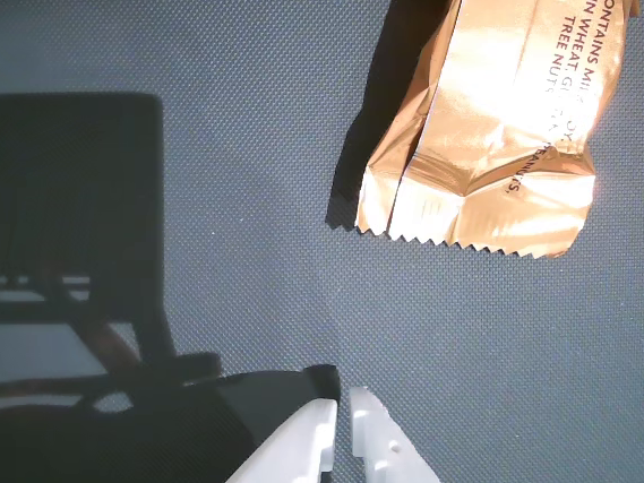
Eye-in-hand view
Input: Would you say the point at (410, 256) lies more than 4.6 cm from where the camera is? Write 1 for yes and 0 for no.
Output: 1
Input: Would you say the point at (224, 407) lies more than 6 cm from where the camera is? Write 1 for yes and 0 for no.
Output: 1
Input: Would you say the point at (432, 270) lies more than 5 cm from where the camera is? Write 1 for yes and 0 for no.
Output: 1
